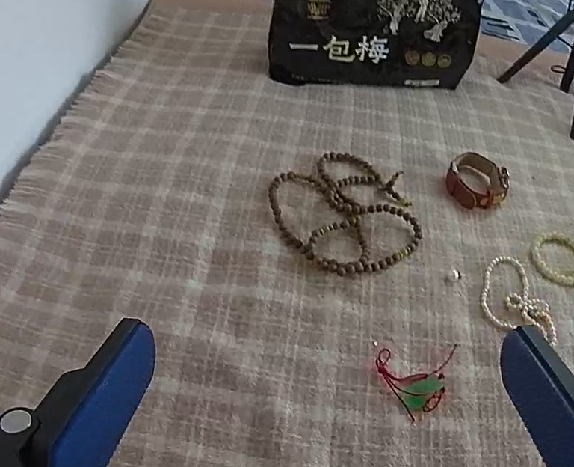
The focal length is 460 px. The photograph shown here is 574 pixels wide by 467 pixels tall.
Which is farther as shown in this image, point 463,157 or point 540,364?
point 463,157

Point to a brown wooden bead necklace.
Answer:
(343, 218)

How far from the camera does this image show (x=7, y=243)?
316 mm

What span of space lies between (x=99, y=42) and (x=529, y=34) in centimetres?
73.7

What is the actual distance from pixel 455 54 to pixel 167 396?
458 millimetres

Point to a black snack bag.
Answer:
(376, 30)

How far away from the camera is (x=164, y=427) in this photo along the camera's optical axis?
0.252 meters

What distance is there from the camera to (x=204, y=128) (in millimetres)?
424

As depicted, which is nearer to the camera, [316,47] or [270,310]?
[270,310]

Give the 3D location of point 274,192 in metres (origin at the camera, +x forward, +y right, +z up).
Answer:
(0.371, -0.010, 0.033)

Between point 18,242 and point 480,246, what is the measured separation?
1.229 ft

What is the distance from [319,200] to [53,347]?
0.234 meters

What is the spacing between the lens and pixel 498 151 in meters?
0.441

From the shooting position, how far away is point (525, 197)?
39.9 cm

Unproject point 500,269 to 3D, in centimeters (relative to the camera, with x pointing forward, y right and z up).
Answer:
(34.2, 17.1, -3.1)

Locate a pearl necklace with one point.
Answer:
(513,301)

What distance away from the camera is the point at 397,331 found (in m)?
0.304

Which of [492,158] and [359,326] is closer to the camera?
[359,326]

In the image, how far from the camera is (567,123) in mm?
506

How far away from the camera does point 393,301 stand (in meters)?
0.320

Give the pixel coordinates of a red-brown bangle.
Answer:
[477, 180]

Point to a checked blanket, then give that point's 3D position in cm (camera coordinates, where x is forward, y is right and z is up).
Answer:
(187,206), at (36.0, -7.9, 2.0)

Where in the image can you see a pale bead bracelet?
[560, 257]
